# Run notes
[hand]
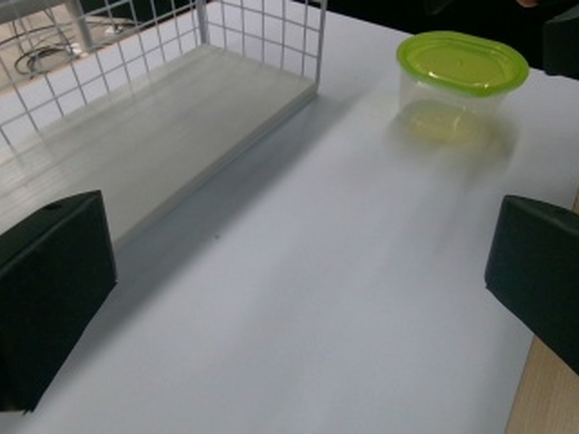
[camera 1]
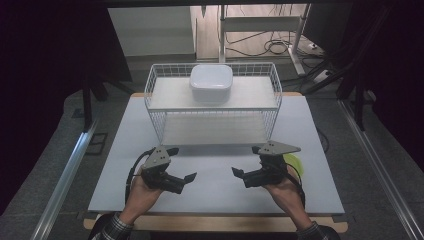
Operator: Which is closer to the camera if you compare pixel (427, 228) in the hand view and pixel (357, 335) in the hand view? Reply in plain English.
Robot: Comparing how far pixel (427, 228) in the hand view and pixel (357, 335) in the hand view are from the camera, the nearer is pixel (357, 335) in the hand view.
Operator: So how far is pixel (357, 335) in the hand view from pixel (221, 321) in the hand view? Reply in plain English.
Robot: A straight line from pixel (357, 335) in the hand view to pixel (221, 321) in the hand view would be 7.9 centimeters long.
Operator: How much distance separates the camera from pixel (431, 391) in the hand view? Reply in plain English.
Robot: From where the picture was taken, pixel (431, 391) in the hand view is about 20.9 centimeters away.
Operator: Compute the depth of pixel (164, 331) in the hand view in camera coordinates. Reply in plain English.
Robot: From the lens, pixel (164, 331) in the hand view is about 22.3 centimeters away.
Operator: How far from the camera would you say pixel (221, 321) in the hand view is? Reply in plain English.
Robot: The distance between the lens and pixel (221, 321) in the hand view is 22.9 centimeters.
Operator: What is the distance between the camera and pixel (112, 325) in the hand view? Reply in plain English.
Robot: The distance from the camera to pixel (112, 325) in the hand view comes out to 22.4 centimeters.
